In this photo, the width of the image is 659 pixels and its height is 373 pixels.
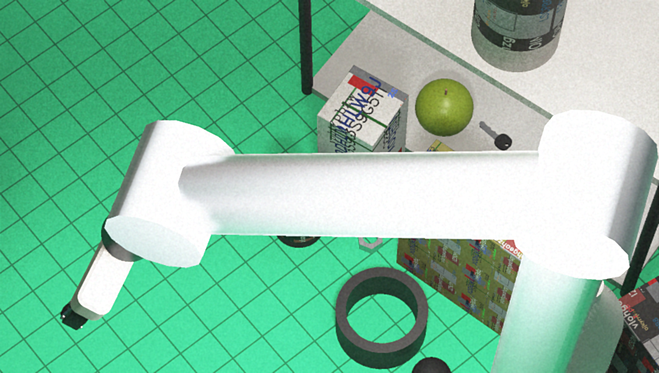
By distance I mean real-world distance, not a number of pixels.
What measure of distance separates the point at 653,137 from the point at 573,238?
0.602 m

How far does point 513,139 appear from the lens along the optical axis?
2.009 meters

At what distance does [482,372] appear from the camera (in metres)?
1.898

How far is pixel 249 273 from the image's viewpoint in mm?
1951

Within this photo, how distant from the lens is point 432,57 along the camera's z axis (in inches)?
81.00

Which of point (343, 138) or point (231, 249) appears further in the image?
point (231, 249)

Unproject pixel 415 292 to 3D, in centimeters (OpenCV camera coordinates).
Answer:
(9.1, 11.2, 188.7)

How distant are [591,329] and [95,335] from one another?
568 millimetres

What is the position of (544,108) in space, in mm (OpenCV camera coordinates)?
(209, -76, 1740)

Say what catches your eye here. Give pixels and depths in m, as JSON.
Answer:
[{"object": "key", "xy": [497, 138], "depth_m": 2.006}]

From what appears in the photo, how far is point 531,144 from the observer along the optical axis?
2006 millimetres

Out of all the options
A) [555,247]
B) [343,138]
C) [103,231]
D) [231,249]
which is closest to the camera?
[555,247]

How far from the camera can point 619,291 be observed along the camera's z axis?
193.9cm

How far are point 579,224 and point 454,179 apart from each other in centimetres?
10.7

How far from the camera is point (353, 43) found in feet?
6.781

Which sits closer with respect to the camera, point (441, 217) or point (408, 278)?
point (441, 217)

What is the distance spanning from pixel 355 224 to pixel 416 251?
0.648 meters

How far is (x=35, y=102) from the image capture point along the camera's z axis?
204.8 cm
